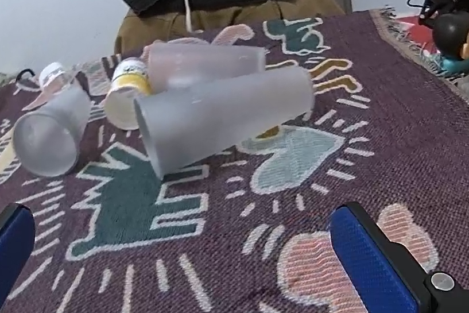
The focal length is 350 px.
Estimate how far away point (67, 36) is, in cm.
198.2
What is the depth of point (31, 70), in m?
2.10
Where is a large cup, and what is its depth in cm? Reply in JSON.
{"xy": [184, 127], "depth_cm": 32.5}
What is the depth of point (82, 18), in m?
1.93
